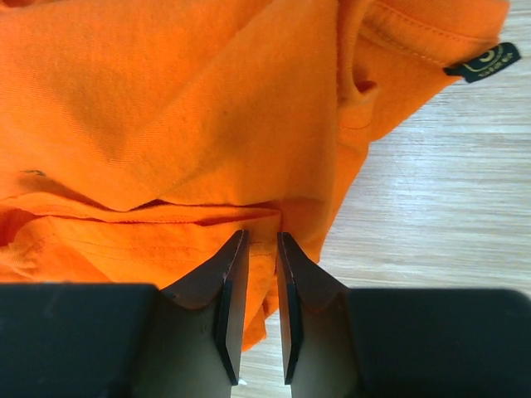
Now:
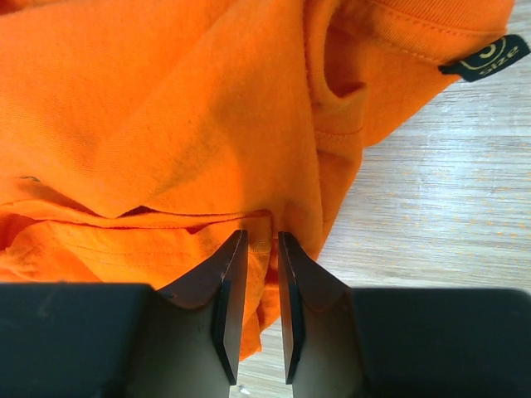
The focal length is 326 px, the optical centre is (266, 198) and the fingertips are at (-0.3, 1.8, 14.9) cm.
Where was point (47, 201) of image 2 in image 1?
[55, 195]
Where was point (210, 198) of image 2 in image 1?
[225, 190]
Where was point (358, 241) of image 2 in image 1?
[357, 231]
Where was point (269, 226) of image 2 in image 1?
[278, 220]
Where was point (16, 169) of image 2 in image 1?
[23, 162]
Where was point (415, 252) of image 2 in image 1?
[409, 239]
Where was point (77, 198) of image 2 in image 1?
[87, 192]
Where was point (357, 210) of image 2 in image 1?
[357, 201]
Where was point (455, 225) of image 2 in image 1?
[446, 214]
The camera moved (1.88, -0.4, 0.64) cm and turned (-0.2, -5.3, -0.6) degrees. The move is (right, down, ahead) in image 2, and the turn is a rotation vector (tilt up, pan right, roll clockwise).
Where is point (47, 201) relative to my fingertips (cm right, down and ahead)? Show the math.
In image 1: (55, 195)
Lens distortion: small
With the camera's turn undone = (55, 195) rotated by (0.2, 5.3, 0.6) degrees = (96, 192)
Disparity in x = 96 - 47 = 49 px
Pixels from centre = 96 - 266 = -170 px
Depth = (focal length * move right - pixels from centre * move ahead) / disparity = (326 * 1.88 - (-170) * 0.64) / 49 = (612.88 - (-108.8)) / 49 = 721.68 / 49 = 14.7 cm
Right of the camera = (x - centre x) * depth / focal length = (47 - 266) * 14.7 / 326 = -9.9 cm
Down from the camera = (y - centre y) * depth / focal length = (201 - 198) * 14.7 / 326 = 0.1 cm
From the fingertips = (right, down, depth) - fingertips = (-9.9, 0.1, 14.7) - (-0.3, 1.8, 14.9) = (-9.6, -1.7, -0.2) cm
Between the fingers? no
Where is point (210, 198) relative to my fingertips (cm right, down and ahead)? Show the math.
In image 1: (225, 190)
Lens distortion: small
With the camera's turn undone = (225, 190) rotated by (0.2, 5.3, 0.6) degrees = (255, 189)
Disparity in x = 255 - 210 = 45 px
Pixels from centre = 255 - 266 = -11 px
Depth = (focal length * move right - pixels from centre * move ahead) / disparity = (326 * 1.88 - (-11) * 0.64) / 45 = (612.88 - (-7.04)) / 45 = 619.92 / 45 = 13.8 cm
Right of the camera = (x - centre x) * depth / focal length = (210 - 266) * 13.8 / 326 = -2.4 cm
Down from the camera = (y - centre y) * depth / focal length = (198 - 198) * 13.8 / 326 = 0.0 cm
From the fingertips = (right, down, depth) - fingertips = (-2.4, 0.0, 13.8) - (-0.3, 1.8, 14.9) = (-2.1, -1.8, -1.1) cm
Between the fingers? no
